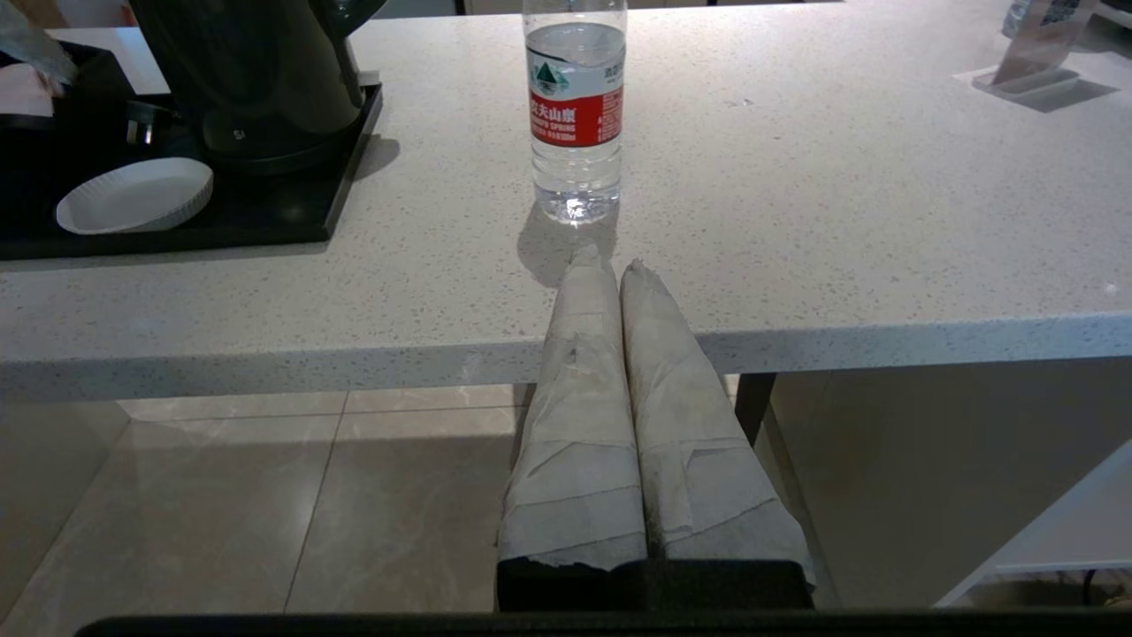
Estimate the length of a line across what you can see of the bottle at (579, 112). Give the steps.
Physical size ≈ 5.5 cm
Opposite edges: (530, 112), (621, 112)
Size in pixels = 621 − 530 = 91 px
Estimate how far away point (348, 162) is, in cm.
41.8
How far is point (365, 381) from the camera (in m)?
0.322
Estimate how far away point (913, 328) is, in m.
0.307
